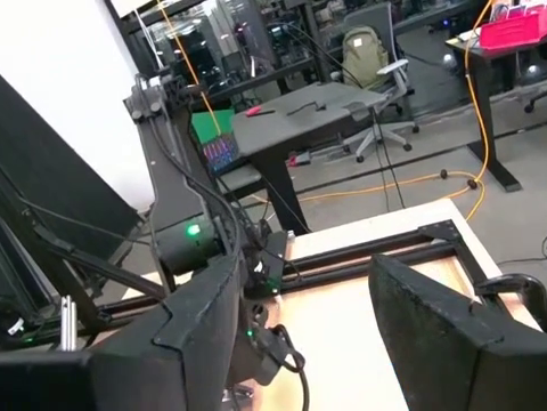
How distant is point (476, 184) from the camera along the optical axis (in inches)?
94.28

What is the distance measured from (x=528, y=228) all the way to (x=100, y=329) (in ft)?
6.628

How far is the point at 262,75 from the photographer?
3.284m

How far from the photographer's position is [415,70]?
11.390 ft

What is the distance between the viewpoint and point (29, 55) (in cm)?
308.3

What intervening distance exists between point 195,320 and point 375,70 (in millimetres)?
3336

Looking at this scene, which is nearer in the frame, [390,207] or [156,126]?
[156,126]

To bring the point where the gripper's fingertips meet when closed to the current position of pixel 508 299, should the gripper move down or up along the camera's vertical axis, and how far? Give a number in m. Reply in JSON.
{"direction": "down", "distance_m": 0.107}

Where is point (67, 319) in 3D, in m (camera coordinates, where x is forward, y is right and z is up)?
(0.730, -0.411, -0.227)

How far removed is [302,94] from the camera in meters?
1.527

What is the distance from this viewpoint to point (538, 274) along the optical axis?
5.251 feet

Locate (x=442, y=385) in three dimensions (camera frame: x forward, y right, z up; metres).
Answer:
(0.069, 0.032, -0.034)

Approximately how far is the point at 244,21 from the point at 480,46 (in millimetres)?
1941

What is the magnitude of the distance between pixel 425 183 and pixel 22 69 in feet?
11.130

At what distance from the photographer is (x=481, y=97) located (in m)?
2.236

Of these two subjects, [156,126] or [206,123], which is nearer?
[156,126]

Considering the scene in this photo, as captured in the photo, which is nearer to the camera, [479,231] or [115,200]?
[479,231]

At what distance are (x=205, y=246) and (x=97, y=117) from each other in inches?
140.00

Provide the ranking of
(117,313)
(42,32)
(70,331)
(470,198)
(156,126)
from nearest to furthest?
(156,126) < (70,331) < (117,313) < (470,198) < (42,32)

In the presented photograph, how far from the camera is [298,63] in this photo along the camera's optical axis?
3.154 m

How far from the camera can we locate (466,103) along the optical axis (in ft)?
11.488

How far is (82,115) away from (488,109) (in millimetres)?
3290

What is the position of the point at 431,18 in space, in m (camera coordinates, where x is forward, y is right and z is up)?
(3.221, 1.401, 1.652)

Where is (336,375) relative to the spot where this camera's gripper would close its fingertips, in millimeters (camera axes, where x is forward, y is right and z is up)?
(384, 75, -210)

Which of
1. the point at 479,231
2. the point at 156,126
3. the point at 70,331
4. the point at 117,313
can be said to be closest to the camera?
the point at 156,126

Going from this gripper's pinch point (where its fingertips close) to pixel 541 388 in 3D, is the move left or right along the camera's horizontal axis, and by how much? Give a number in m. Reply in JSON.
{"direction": "right", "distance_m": 0.024}

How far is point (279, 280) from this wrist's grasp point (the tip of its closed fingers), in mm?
583
